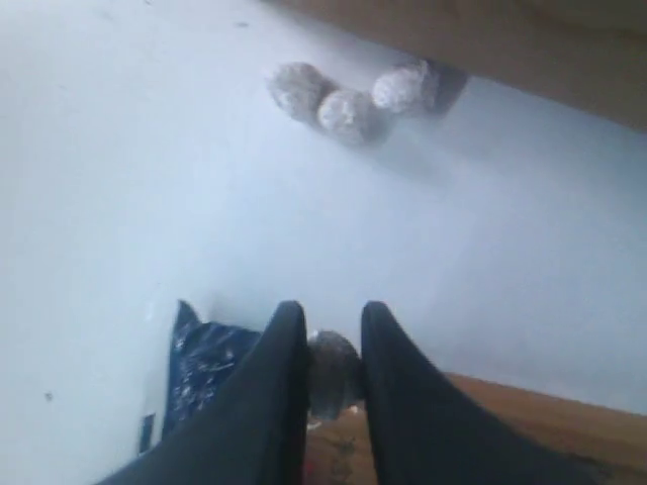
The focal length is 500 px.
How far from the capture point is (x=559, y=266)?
0.142 meters

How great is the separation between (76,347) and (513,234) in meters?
0.156

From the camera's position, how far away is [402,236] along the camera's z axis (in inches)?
6.04

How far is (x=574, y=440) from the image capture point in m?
0.125

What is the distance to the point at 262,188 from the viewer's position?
6.52 inches

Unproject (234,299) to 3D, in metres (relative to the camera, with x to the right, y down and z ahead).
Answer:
(-0.030, 0.026, 0.168)

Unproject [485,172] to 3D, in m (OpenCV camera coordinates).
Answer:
(0.048, -0.014, 0.148)

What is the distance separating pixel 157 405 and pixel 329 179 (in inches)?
3.88

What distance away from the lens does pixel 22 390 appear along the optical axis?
0.623ft

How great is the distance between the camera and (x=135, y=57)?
18.4cm

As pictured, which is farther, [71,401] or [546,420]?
[71,401]

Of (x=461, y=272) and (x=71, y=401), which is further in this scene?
(x=71, y=401)

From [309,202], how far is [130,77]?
0.083m

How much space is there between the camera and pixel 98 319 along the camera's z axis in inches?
7.15

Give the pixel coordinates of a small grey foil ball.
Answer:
(333, 370)

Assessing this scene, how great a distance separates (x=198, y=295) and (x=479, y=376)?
0.094 m

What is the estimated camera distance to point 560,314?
5.58 inches
